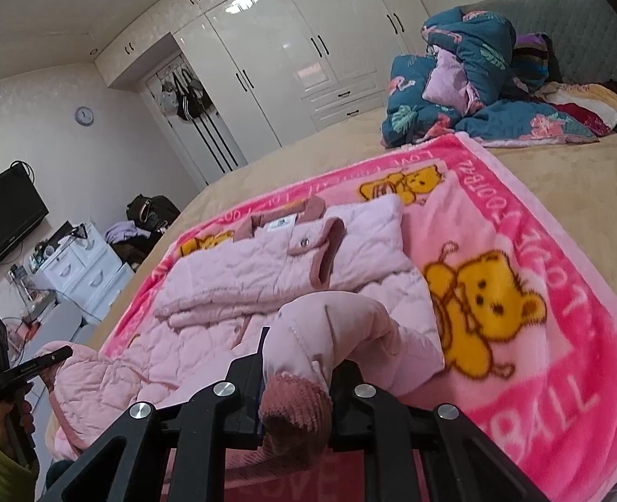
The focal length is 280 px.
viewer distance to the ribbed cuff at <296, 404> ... 6.8 cm.
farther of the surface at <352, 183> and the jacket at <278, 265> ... The surface at <352, 183>.
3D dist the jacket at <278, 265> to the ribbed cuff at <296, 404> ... 36.0 cm.
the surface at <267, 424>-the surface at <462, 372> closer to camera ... The surface at <267, 424>.
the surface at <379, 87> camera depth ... 228.7 cm.
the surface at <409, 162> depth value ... 69.8 cm.
